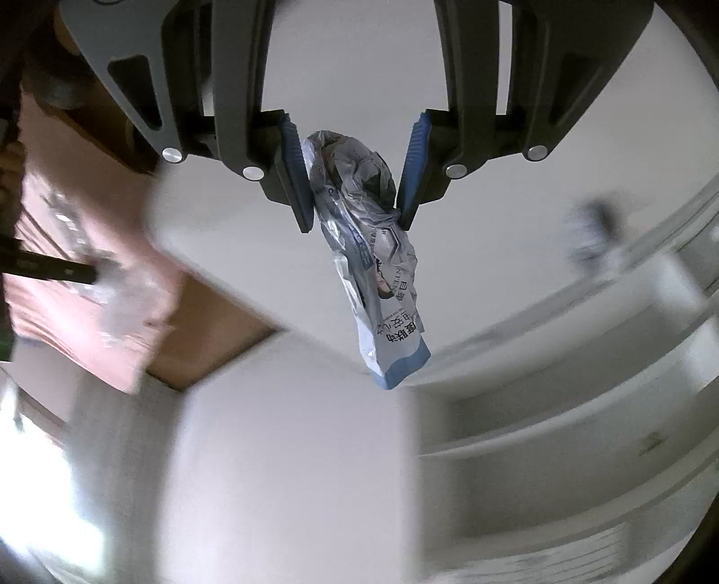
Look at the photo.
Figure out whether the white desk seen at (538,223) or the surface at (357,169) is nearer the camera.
The surface at (357,169).
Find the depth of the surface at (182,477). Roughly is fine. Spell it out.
One hundred thirty-six centimetres.
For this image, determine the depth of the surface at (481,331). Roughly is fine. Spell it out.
Thirty-two centimetres.
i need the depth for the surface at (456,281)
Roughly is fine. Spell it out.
Twenty-six centimetres.
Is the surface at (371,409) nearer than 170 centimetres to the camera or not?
Yes.
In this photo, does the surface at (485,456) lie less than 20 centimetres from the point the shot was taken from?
No.
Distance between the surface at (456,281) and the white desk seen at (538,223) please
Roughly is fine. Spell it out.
Ten centimetres.
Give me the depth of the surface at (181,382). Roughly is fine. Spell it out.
Two hundred thirty-three centimetres.
